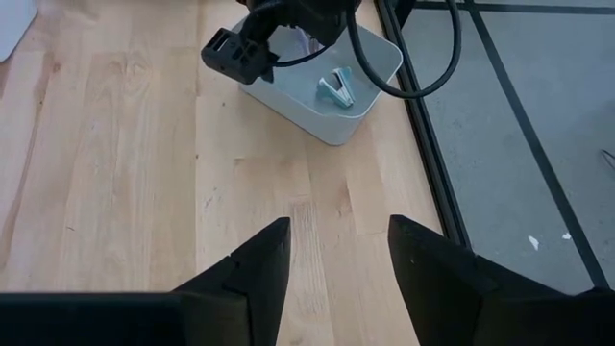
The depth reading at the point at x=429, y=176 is 41.9cm.
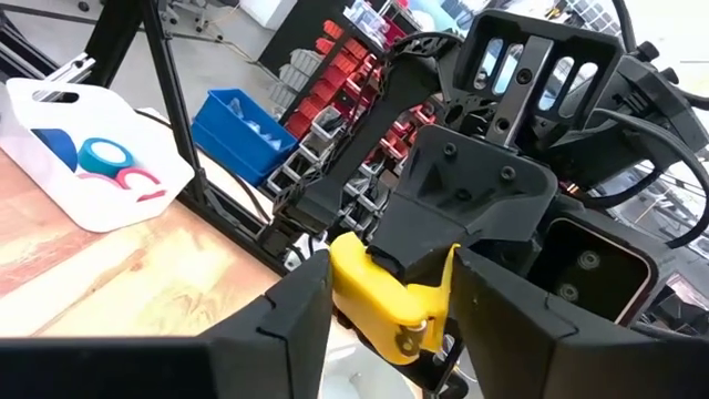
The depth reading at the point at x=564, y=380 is 5.6cm.
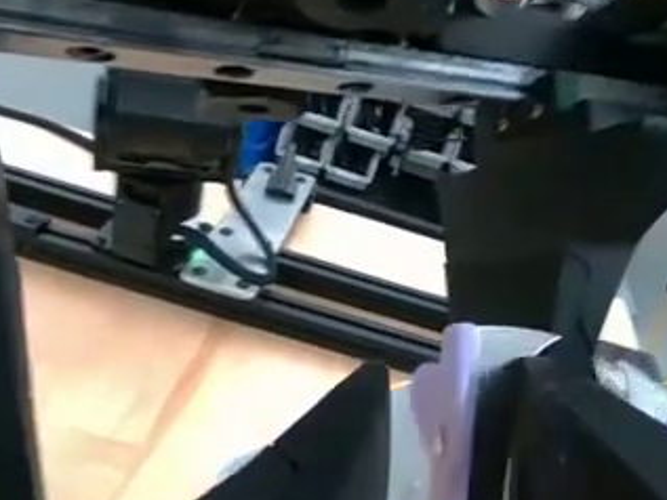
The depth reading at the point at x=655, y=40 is 11.7cm.
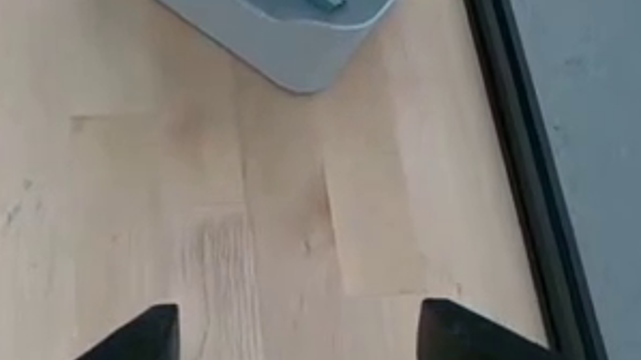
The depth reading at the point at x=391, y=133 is 42.4cm.
